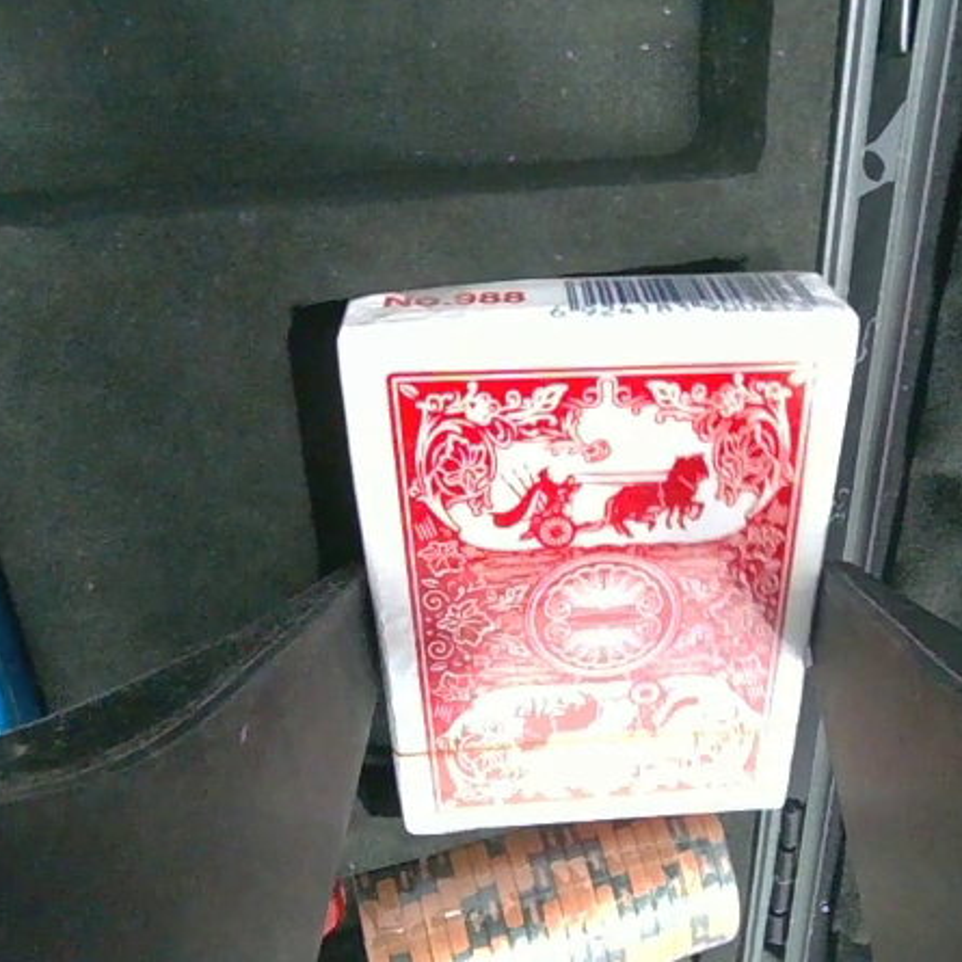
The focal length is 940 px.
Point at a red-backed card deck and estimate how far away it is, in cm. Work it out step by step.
Pixel: (595, 420)
Edges: (365, 565), (825, 531)
Apparent span = sqrt((825 - 365)**2 + (565 - 531)**2) = 461 px
True span ~ 6.3 cm
Depth = focal length * true span / apparent span = 940 * 6.3 / 461 = 12.8 cm
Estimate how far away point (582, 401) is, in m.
0.12
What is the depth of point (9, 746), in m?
0.08
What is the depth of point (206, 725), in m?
0.08
